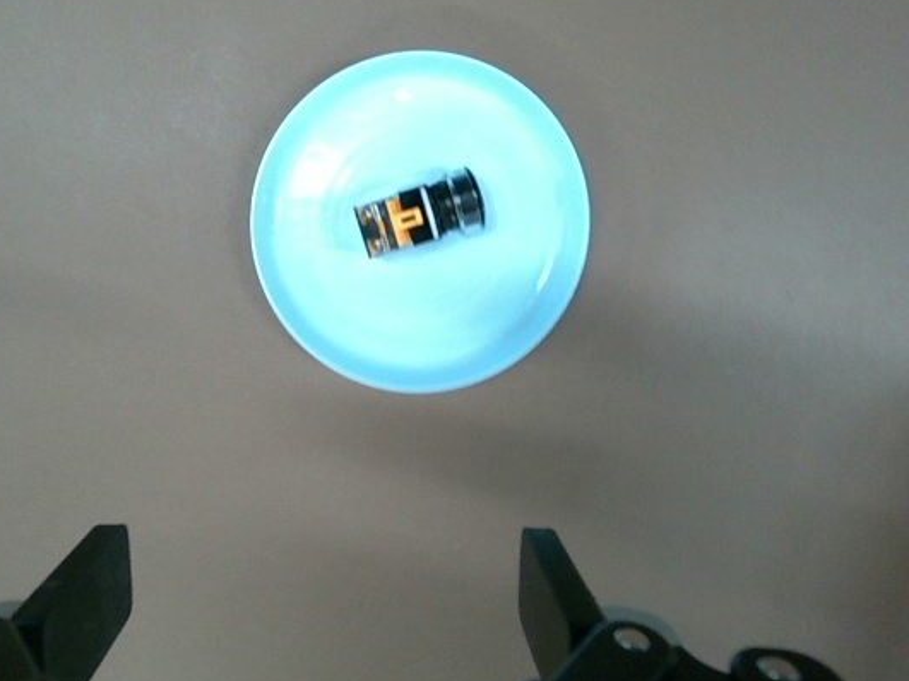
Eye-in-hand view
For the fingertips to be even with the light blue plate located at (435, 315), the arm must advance 0.22 metres.
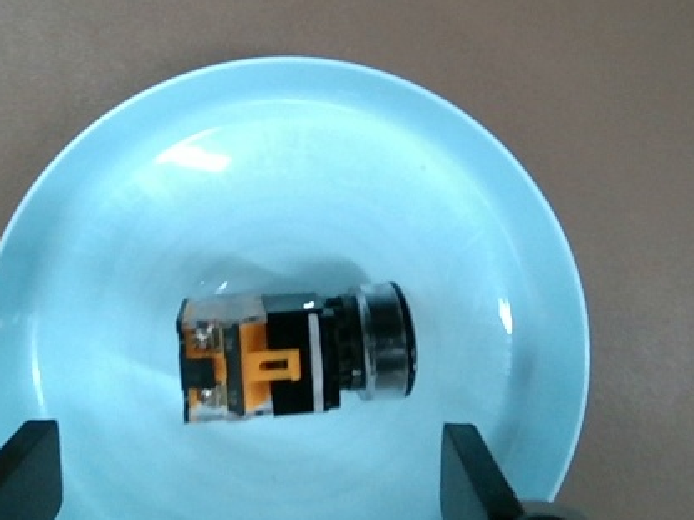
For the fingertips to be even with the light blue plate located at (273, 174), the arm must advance 0.05 metres.
